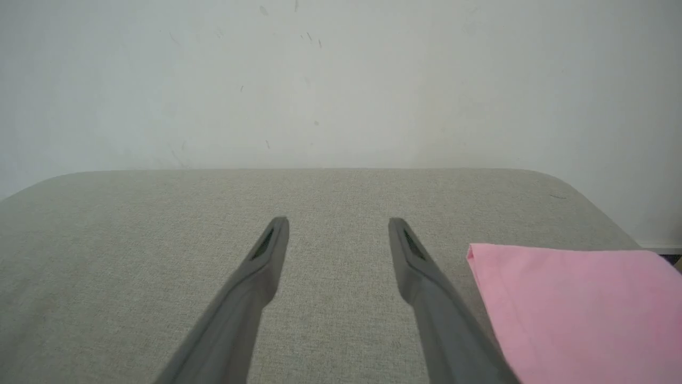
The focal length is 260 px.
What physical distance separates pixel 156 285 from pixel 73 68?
26.38 inches

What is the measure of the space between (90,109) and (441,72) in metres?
0.839

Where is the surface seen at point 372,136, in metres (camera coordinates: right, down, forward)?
(0.075, -0.122, 0.588)

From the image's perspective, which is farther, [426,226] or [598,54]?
[598,54]

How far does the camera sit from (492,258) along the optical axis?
0.217 metres

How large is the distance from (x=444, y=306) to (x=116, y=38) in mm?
771

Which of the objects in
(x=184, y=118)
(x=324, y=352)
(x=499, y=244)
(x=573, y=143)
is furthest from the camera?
(x=184, y=118)

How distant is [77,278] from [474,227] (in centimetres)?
44.8

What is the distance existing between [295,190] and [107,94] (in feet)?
1.905

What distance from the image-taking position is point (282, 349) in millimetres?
205

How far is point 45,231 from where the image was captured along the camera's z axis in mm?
351

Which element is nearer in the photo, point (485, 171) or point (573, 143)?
point (485, 171)

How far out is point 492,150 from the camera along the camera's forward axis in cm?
57.1

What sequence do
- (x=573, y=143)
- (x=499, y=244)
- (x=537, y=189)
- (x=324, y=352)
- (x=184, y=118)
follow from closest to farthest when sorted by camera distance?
1. (x=324, y=352)
2. (x=499, y=244)
3. (x=537, y=189)
4. (x=573, y=143)
5. (x=184, y=118)

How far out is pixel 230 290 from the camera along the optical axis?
72mm

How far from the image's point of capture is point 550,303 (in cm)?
19.2

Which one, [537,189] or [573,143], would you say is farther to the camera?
[573,143]

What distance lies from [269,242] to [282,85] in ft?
1.717

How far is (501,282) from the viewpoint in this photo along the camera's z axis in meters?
0.206

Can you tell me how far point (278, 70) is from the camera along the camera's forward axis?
1.745ft

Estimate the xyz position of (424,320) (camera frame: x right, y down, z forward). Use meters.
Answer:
(0.024, 0.036, 0.073)

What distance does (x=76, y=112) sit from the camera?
65.6 cm

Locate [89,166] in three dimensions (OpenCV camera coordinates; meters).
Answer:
(-0.736, -0.073, 0.753)
